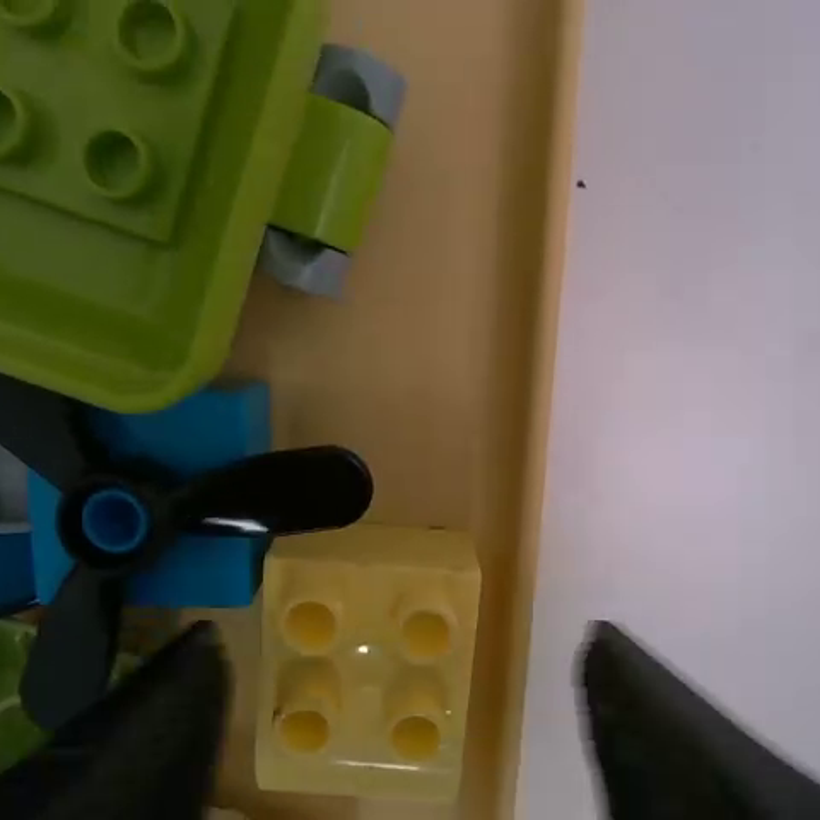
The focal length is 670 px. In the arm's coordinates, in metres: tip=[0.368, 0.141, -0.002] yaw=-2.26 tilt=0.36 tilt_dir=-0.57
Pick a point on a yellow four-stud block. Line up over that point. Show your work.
Yellow four-stud block: pixel (369, 665)
Spot straight below the gripper: (401, 651)
Gap right in the image ≈ -0.005 m
Gap up in the image ≈ -0.003 m
Image right, in the arm's axes = (cos(yaw), sin(yaw)) = (cos(-2.26), sin(-2.26)) = (-0.636, -0.772)
Image up, in the arm's axes = (-sin(yaw), cos(yaw)) = (0.772, -0.636)
Move = gap right * image right + gap up * image up = -0.005 * (-0.636, -0.772) + (-0.003) * (0.772, -0.636) = (0.001, 0.006) m
New position = tip + move = (0.368, 0.141) + (0.001, 0.006) = (0.369, 0.147) m
Length of the move = sqrt(0.001^2 + 0.006^2) = 0.006 m
Lined up before the move (within 0.02 m)? 0.006 < 0.02, so yes
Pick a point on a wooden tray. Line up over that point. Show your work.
Wooden tray: pixel (554, 257)
Spot straight below the gripper: (401, 651)
Gap right in the image ≈ 0.024 m
Gap up in the image ≈ 0.057 m
Image right, in the arm's axes = (cos(yaw), sin(yaw)) = (cos(-2.26), sin(-2.26)) = (-0.636, -0.772)
Image up, in the arm's axes = (-sin(yaw), cos(yaw)) = (0.772, -0.636)
Move = gap right * image right + gap up * image up = 0.024 * (-0.636, -0.772) + 0.057 * (0.772, -0.636) = (0.029, -0.055) m
New position = tip + move = (0.368, 0.141) + (0.029, -0.055) = (0.397, 0.086) m
Length of the move = sqrt(0.029^2 + (-0.055)^2) = 0.062 m
Lined up before the move (within 0.02 m)? 0.062 >= 0.02, so no
